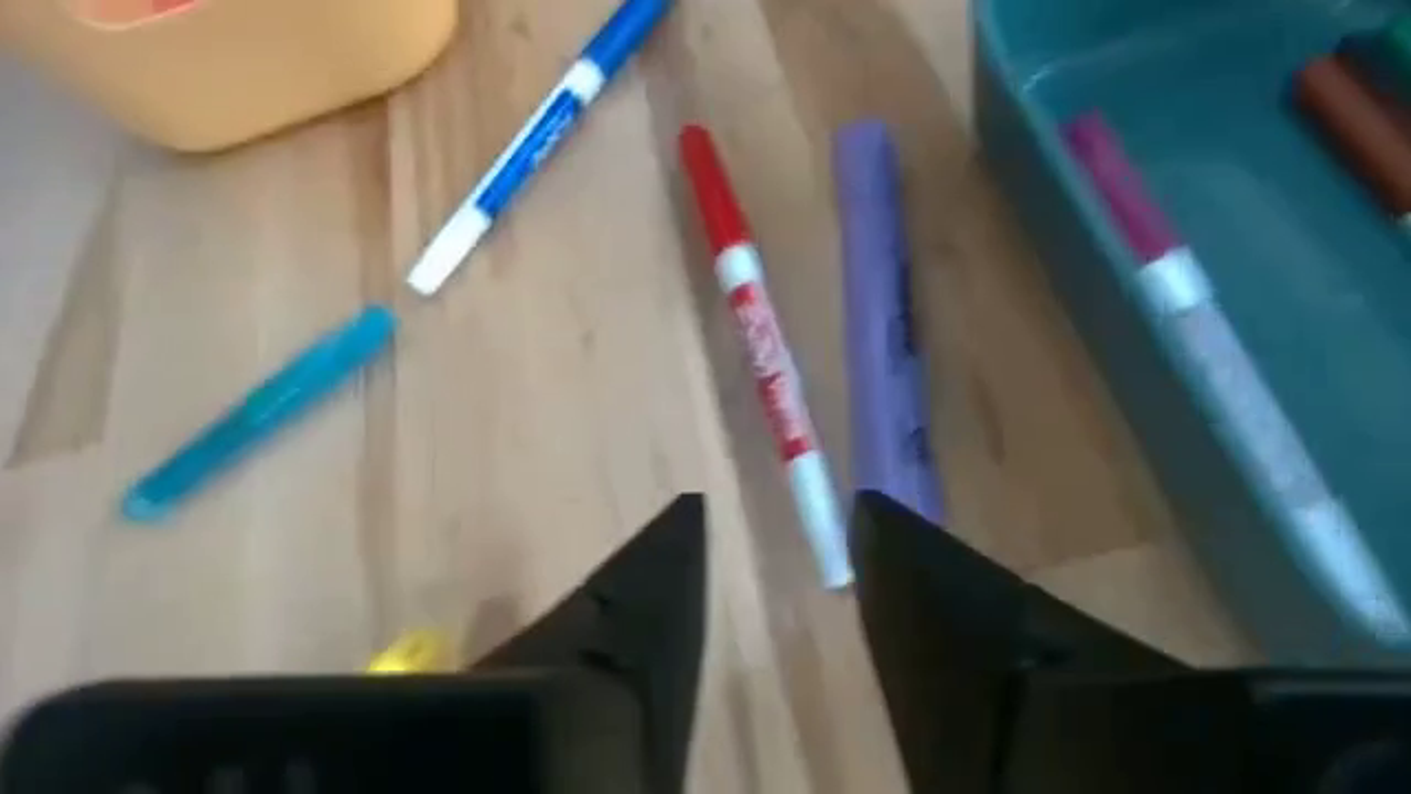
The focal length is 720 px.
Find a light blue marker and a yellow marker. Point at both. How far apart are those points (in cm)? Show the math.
Light blue marker: at (345, 351), depth ≈ 20.2 cm
Yellow marker: at (424, 651), depth ≈ 17.1 cm
Offset in the image plane ≈ 8.2 cm
Depth offset = 20.2 − 17.1 = 3.1 cm
Straight-line distance = √(offset in the image plane² + depth offset²) = √(8.2² + 3.1²) = 8.8 cm
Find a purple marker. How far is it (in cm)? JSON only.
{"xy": [894, 459], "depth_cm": 15.8}
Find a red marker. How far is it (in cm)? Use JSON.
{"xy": [728, 230], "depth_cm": 19.3}
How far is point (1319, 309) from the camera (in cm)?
16.3
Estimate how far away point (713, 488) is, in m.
0.18
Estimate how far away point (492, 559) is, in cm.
17.8
